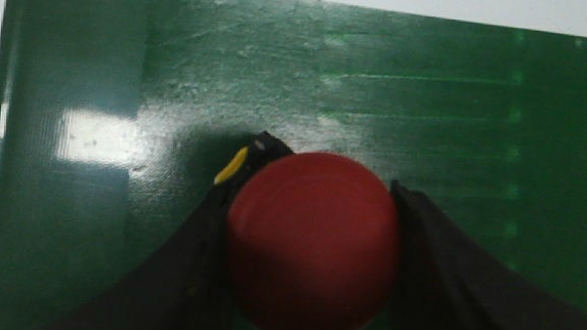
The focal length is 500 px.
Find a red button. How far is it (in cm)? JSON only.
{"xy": [311, 245], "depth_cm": 10.3}
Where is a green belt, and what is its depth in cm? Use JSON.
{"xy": [443, 122], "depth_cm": 19.3}
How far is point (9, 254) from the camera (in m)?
0.17
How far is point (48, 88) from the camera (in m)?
0.17
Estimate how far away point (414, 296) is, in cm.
10.0
